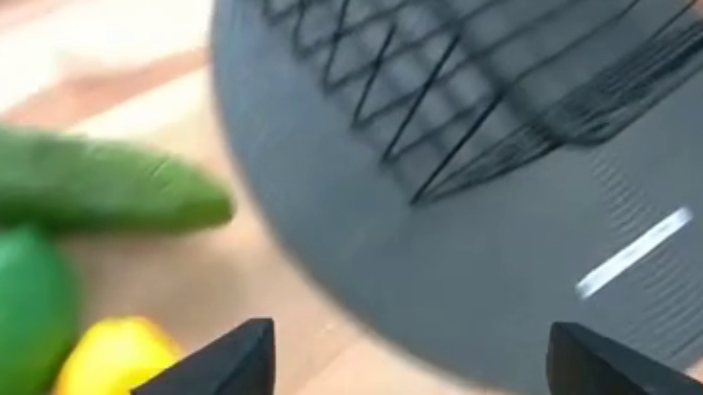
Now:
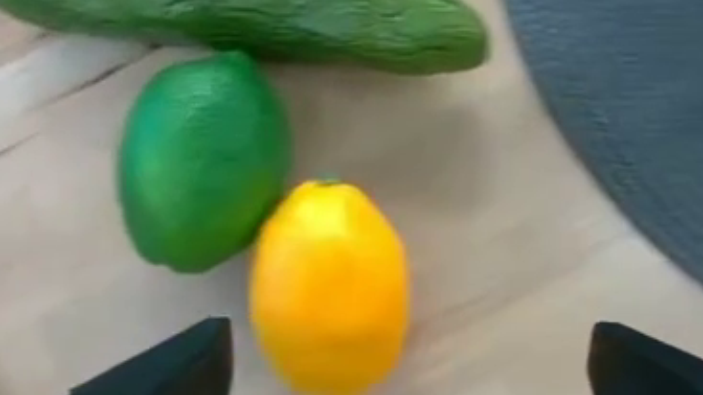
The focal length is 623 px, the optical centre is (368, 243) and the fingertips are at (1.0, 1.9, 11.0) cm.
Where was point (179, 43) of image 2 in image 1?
out of view
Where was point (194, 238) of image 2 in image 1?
[1, 381]
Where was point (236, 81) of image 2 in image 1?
[30, 249]
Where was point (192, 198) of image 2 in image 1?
out of view
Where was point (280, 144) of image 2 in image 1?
[71, 300]
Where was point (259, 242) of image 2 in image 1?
[63, 375]
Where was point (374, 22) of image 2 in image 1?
[144, 195]
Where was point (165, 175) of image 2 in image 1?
out of view
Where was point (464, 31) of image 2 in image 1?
[214, 197]
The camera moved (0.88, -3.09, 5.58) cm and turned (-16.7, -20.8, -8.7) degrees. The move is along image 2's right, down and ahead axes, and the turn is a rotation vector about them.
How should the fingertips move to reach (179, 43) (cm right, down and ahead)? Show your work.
In image 1: out of view, so can't triangulate
Estimated depth ≈ 20.5 cm
Right of the camera = (x - centre x) * depth / focal length = (179 - 368) * 20.5 / 623 = -6.2 cm
Down from the camera = (y - centre y) * depth / focal length = (43 - 243) * 20.5 / 623 = -6.6 cm
Offset = (right, down, depth) - fingertips = (-6.2, -6.6, 20.5) - (1.0, 1.9, 11.0) = (-7.2, -8.5, 9.5) cm
Is that point where the fingertips would close? no
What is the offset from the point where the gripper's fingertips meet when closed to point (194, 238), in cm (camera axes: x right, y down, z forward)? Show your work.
In image 1: (1, 381)
Lens distortion: small
With the camera's turn undone = (1, 381) rotated by (16.7, 20.8, 8.7) degrees = (263, 157)
Shift in y = 157 - 238 = -81 px
Pixels from centre = 157 - 243 = -86 px
Depth = (focal length * move down - pixels from centre * move ahead) / shift = (623 * (-3.09) - (-86) * 5.58) / (-81) = (-1925.07 - (-479.88)) / (-81) = -1445.19 / (-81) = 17.8 cm
Right of the camera = (x - centre x) * depth / focal length = (194 - 368) * 17.8 / 623 = -5.0 cm
Down from the camera = (y - centre y) * depth / focal length = (238 - 243) * 17.8 / 623 = -0.1 cm
Offset = (right, down, depth) - fingertips = (-5.0, -0.1, 17.8) - (1.0, 1.9, 11.0) = (-6.0, -2.0, 6.8) cm
Is that point where the fingertips would close? no
